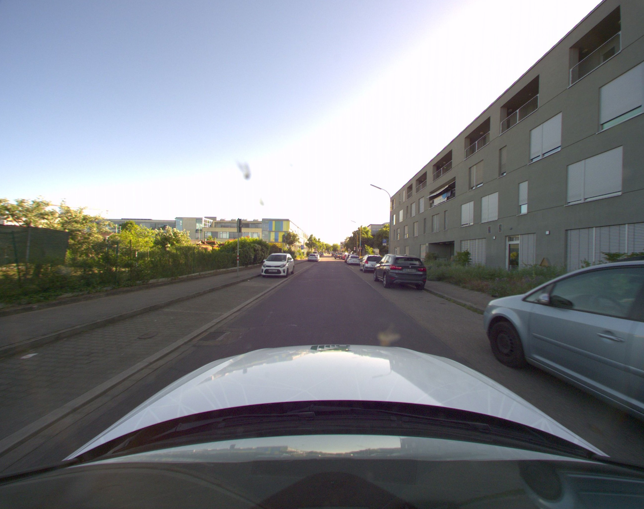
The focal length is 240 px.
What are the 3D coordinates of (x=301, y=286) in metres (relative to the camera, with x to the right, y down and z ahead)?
(-0.94, 1.50, 11.51)

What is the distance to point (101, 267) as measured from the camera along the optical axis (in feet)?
23.7

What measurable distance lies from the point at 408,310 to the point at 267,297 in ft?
16.0

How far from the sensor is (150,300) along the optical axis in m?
6.86

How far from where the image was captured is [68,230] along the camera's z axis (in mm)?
7876

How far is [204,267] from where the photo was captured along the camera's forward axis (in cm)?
1357

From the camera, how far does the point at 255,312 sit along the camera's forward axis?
21.6 feet

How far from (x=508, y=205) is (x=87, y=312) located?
25351 millimetres

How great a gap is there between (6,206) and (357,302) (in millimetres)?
10971

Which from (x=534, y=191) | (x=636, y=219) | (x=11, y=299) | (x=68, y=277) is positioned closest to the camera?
(x=11, y=299)

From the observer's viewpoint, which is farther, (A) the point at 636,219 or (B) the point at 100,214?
(A) the point at 636,219

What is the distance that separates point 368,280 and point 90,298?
11.9 m

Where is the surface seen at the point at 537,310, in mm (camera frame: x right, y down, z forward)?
(2704, 698, 2982)

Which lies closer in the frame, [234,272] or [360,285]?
[360,285]

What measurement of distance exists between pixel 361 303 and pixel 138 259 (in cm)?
780

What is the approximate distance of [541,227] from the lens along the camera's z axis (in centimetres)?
1637

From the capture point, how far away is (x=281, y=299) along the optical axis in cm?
847

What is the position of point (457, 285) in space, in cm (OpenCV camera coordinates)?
(665, 149, 1173)

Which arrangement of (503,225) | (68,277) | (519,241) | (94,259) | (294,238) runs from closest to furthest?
(68,277) → (94,259) → (519,241) → (503,225) → (294,238)

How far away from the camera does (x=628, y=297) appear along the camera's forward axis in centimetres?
216

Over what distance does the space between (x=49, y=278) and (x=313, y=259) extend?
38103 millimetres

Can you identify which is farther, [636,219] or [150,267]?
[636,219]

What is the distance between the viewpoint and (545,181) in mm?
16066
